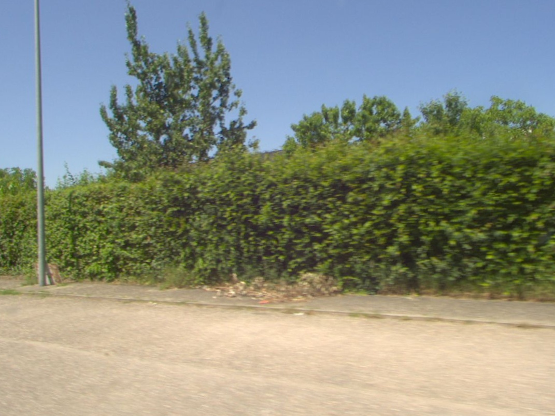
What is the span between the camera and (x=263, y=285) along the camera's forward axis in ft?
30.6

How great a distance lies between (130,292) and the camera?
10.00m

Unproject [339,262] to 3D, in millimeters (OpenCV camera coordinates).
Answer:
(1048, 908, 8680)

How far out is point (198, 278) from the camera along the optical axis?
10.0 metres

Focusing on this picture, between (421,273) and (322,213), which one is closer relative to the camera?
(421,273)

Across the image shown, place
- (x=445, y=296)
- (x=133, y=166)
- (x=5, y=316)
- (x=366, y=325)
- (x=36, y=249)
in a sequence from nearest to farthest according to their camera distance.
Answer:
1. (x=366, y=325)
2. (x=445, y=296)
3. (x=5, y=316)
4. (x=133, y=166)
5. (x=36, y=249)

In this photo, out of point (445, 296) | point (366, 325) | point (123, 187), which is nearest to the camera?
point (366, 325)

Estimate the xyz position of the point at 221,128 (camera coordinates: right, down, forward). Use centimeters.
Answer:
(-155, -210, 1411)

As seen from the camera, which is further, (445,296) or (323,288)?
(323,288)

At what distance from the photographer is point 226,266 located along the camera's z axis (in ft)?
31.5

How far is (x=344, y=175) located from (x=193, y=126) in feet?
19.8

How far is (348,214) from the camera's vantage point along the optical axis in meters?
8.57

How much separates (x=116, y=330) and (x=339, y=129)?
15191mm

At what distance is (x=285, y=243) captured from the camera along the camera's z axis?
8922 millimetres

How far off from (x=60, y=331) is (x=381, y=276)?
4.86m

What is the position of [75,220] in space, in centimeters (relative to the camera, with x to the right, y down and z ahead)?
(-474, 28, 1185)

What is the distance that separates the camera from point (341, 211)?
28.1 feet

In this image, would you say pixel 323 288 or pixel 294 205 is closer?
pixel 323 288

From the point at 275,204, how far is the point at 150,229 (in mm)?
3160

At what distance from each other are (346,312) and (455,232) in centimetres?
201

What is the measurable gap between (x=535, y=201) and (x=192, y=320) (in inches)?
203

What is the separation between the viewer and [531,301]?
23.4 ft

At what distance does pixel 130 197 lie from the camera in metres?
11.1
